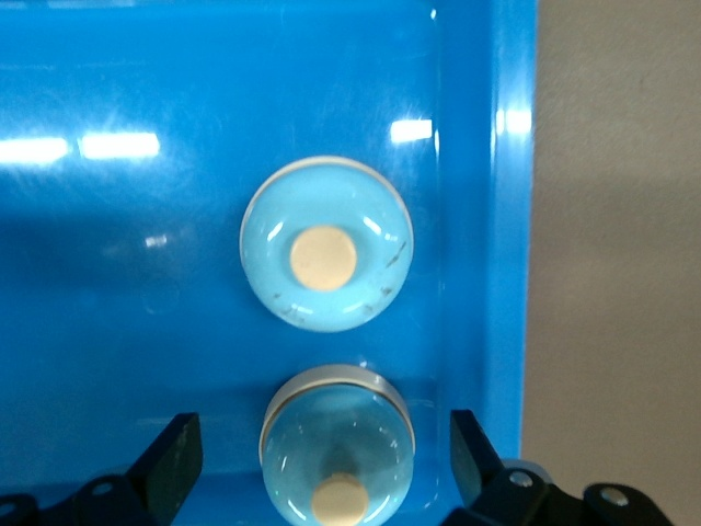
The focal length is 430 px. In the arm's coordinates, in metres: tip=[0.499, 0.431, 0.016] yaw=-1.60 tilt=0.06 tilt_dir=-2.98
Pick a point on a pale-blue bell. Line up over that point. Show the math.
Pale-blue bell: at (336, 444)
Going straight down, the gripper lands at: (325, 419)
Gap right in the image ≈ 0.005 m
Gap up in the image ≈ 0.000 m
Image right, in the arm's axes = (cos(yaw), sin(yaw)) = (cos(-1.60), sin(-1.60)) = (-0.029, -1.000)
Image up, in the arm's axes = (-sin(yaw), cos(yaw)) = (1.000, -0.029)
Move = gap right · image right + gap up · image up = 0.005 · (-0.029, -1.000) + 0.000 · (1.000, -0.029) = (0.000, -0.005) m
Target = tip + move = (0.499, 0.431) + (0.000, -0.005) = (0.499, 0.426) m
Distance to move = √(0.000² + (-0.005)²) = 0.005 m
Lined up already (within 0.02 m)? 0.005 < 0.02, so yes
